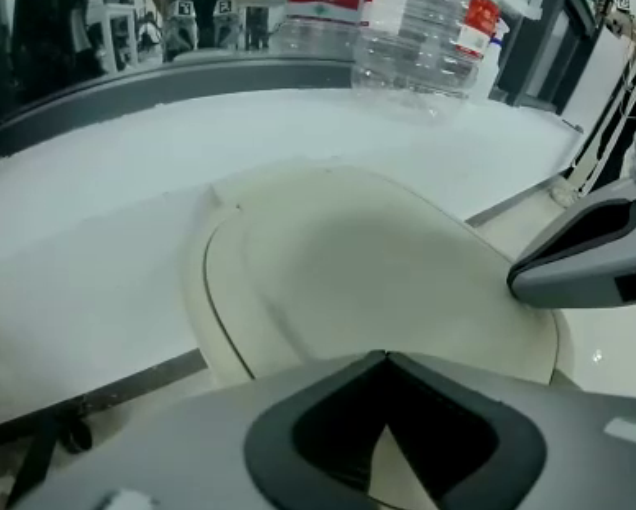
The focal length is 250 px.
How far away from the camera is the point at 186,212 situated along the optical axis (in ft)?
0.698

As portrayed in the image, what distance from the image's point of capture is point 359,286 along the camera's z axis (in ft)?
0.467

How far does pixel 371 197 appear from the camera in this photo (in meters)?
0.183

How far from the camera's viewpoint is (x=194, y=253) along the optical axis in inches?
6.54

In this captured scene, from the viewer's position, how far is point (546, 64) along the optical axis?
2.819ft

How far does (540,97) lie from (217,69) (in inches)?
75.84

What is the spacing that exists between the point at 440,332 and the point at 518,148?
0.745m

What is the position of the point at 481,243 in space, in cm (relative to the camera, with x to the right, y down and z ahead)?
(12.2, -0.7, 16.0)

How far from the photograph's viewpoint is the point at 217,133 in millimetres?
307

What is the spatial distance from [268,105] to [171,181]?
0.773 ft

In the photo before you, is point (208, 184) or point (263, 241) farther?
point (208, 184)

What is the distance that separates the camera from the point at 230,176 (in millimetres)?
241

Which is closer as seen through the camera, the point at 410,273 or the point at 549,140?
the point at 410,273

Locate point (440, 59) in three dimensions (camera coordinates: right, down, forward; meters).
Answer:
(0.180, -0.318, 0.295)

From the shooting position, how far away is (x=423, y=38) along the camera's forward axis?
0.279 metres

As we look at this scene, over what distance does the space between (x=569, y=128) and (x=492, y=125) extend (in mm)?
1072

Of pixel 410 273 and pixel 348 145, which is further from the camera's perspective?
pixel 348 145

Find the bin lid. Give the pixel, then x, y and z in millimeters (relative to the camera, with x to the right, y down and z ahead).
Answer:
(349, 277), at (18, 14, 145)
